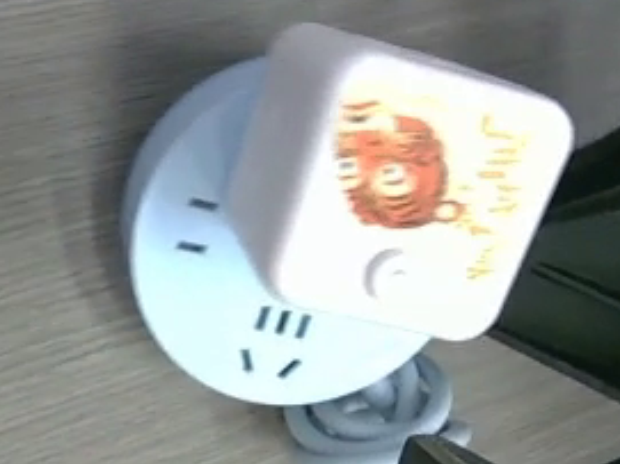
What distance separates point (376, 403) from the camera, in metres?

0.288 m.

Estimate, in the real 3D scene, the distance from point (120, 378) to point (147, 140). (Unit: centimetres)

7.6 cm.

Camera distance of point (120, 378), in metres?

0.277 m.

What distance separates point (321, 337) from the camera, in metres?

0.265 m.

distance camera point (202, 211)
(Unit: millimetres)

242 mm.

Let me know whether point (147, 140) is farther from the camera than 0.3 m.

No.

